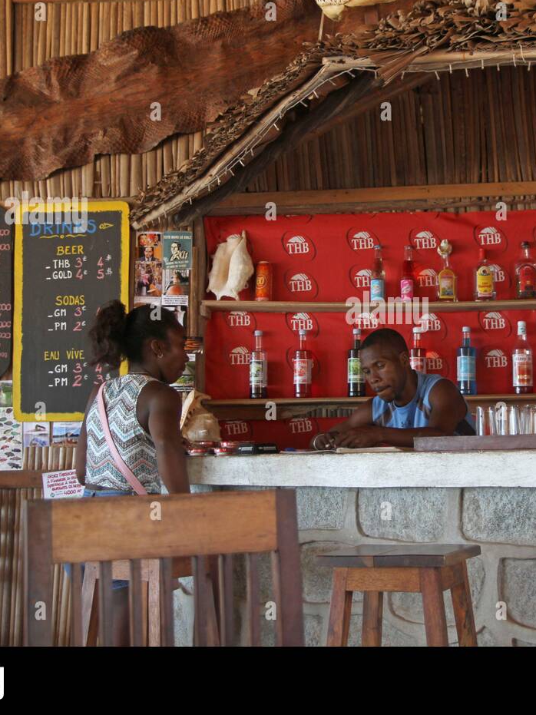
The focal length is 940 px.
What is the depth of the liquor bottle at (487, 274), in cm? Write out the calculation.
Edge pixels: (483, 248), (483, 300)
Actual span ≈ 31.3 cm
Span in pixels = 300 − 248 = 52 px
Distance = focal length × actual span ÷ span in pixels = 940 × 31.3 ÷ 52 = 565.8 cm
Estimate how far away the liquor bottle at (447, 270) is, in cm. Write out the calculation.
Edge pixels: (447, 239), (446, 301)
Actual span ≈ 37.1 cm
Span in pixels = √((447 − 446)² + (301 − 239)²) = 62 px
Distance = focal length × actual span ÷ span in pixels = 940 × 37.1 ÷ 62 = 562.5 cm
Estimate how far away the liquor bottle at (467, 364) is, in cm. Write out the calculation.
Edge pixels: (466, 326), (466, 395)
Actual span ≈ 41.0 cm
Span in pixels = 395 − 326 = 69 px
Distance = focal length × actual span ÷ span in pixels = 940 × 41.0 ÷ 69 = 558.6 cm
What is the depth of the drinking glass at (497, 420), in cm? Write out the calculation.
Edge pixels: (499, 401), (498, 435)
Actual span ≈ 12.1 cm
Span in pixels = √((499 − 498)² + (435 − 401)²) = 34 px
Distance = focal length × actual span ÷ span in pixels = 940 × 12.1 ÷ 34 = 334.5 cm
